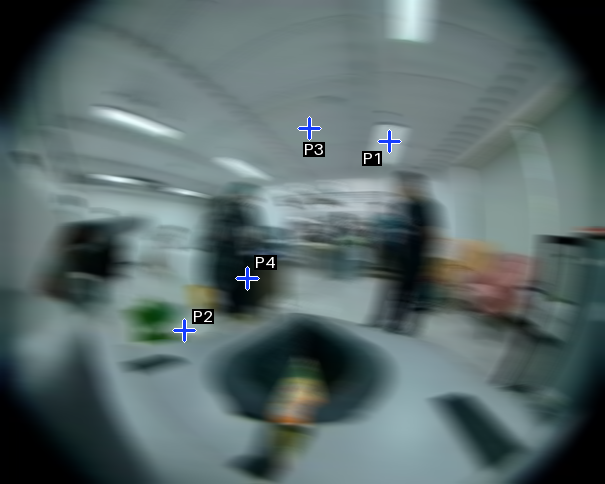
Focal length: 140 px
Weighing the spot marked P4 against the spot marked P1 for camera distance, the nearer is the spot marked P4.
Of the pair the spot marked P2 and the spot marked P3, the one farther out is the spot marked P3.
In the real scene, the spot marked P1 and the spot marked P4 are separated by 2.88 meters, point to point.
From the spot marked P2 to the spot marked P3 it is 3.43 meters.
